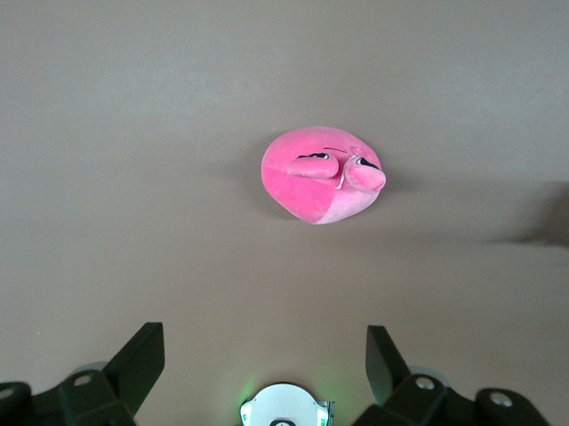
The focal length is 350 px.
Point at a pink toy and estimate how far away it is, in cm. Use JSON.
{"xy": [321, 172], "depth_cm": 41.5}
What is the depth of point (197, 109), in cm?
57.4
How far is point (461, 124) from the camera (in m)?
0.558
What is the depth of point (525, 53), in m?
0.527
